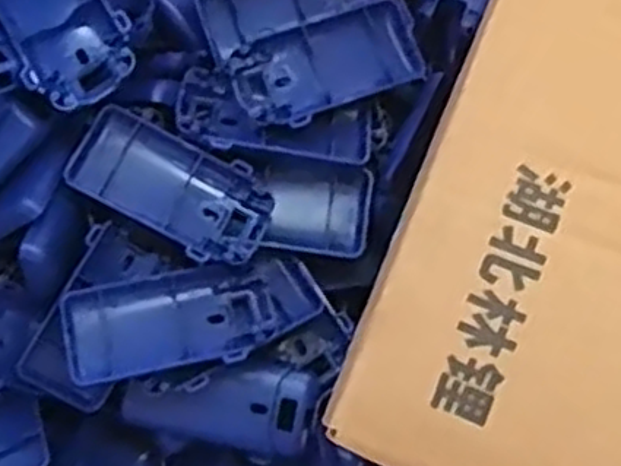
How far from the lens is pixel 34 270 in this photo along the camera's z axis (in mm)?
428

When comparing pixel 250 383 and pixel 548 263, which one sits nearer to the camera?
pixel 548 263

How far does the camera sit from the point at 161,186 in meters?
0.441

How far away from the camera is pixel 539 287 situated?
0.284 m

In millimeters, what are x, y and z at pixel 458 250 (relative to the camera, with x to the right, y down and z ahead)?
(46, 5, 288)

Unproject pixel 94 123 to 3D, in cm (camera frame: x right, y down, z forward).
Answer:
(-10.3, -5.2, 43.1)

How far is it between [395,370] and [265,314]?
16.2 centimetres

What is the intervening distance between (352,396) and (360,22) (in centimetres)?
23.9

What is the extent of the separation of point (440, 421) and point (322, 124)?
207 mm

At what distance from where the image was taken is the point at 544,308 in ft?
0.927

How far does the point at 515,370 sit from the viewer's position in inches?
11.01

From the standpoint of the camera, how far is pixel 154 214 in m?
0.438

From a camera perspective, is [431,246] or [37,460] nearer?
[431,246]

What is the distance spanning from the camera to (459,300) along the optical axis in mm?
285

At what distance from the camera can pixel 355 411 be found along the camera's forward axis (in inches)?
11.12

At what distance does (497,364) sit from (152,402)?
217mm

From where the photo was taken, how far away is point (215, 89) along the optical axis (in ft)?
1.487

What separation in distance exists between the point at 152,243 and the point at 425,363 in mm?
213

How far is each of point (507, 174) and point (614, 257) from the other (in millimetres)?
41

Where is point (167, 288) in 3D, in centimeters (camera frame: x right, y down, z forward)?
(-6.8, 2.6, 43.6)

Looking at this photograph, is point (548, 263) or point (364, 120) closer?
point (548, 263)
